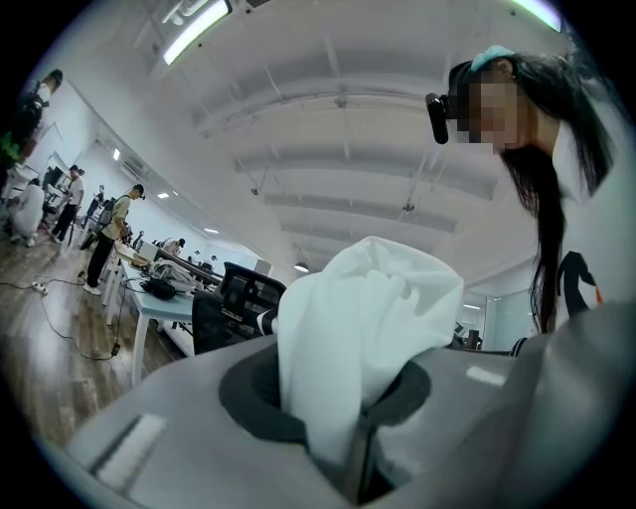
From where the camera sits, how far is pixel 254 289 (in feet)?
1.646

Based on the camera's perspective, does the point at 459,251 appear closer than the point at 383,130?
No

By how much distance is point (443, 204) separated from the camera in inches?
100.84

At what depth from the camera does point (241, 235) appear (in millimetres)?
4315

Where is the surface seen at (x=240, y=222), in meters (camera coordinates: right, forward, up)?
(-2.357, 4.124, 1.020)

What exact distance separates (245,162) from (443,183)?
4.168 metres

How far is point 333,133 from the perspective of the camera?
2.004 metres

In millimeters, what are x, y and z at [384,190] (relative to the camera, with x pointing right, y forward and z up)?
(1335, 2851, 1379)

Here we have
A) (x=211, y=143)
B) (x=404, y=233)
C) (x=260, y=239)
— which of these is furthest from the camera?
(x=260, y=239)

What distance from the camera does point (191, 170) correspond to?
2296mm

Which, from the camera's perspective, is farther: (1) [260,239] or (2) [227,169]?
(1) [260,239]

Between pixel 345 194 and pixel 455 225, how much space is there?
2.902m

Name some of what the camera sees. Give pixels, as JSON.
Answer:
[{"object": "distant people", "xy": [104, 234]}]

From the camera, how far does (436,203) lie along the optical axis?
2.632 metres

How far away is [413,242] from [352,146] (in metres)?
3.375

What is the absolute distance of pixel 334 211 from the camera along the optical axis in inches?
156.12

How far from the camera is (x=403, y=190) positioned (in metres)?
2.640

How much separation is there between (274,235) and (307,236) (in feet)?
4.238
